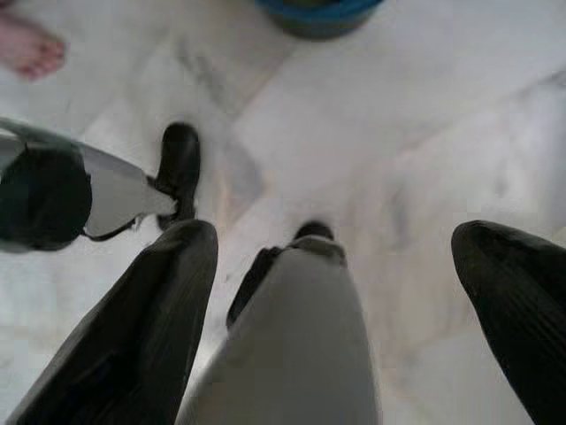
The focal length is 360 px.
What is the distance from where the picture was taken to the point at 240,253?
26.48 inches

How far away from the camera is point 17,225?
0.901 feet

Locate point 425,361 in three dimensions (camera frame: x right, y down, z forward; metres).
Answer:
(0.275, 0.289, 0.649)

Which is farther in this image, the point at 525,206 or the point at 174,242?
the point at 525,206

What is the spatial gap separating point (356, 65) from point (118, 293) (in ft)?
2.010

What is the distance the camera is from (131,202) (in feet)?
1.420

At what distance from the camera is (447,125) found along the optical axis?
59.5 centimetres

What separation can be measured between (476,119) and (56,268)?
2.795 feet

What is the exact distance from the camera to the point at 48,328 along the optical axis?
769 millimetres

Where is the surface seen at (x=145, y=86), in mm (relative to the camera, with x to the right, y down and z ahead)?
(-242, -219, 655)

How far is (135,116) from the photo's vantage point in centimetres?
66.5

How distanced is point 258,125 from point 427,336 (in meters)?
0.492

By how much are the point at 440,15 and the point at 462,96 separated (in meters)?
0.134

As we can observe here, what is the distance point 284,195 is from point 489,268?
565 millimetres

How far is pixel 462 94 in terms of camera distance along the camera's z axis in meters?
0.586

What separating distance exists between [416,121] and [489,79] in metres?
0.133

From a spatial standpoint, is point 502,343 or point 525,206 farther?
point 525,206

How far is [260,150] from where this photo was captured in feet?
2.102

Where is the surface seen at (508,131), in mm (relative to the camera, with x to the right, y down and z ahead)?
(385, -123, 585)

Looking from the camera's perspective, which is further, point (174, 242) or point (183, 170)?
point (183, 170)

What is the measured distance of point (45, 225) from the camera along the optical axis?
289mm
